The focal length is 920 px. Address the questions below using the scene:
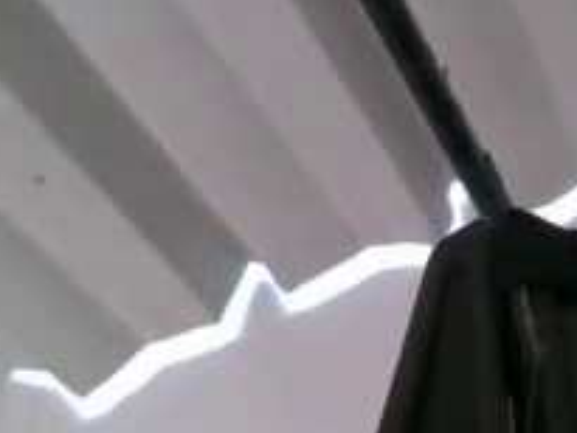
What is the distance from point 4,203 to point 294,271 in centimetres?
37.2

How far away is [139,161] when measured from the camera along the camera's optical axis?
3.701 feet

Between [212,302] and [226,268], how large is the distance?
0.186 feet

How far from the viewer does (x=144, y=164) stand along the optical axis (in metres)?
1.128

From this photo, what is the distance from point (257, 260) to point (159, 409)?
0.268 metres

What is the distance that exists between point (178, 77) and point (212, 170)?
131 mm

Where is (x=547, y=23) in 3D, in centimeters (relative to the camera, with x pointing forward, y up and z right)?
(99.1, 21.3, 28.7)

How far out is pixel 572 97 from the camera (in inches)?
41.37

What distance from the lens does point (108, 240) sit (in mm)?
1198

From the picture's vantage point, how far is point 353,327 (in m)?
1.234

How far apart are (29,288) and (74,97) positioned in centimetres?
31.6

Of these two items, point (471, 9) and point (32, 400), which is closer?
point (471, 9)

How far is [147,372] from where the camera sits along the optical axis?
53.09 inches

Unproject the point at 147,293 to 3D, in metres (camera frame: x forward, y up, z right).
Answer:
(1.265, -0.108, -0.185)

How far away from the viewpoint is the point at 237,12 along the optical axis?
39.20 inches

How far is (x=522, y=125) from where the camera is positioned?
1.084 meters

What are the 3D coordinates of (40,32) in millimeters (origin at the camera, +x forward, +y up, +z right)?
(1015, 191, -254)

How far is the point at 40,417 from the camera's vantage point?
55.41 inches

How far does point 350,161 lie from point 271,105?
126 millimetres
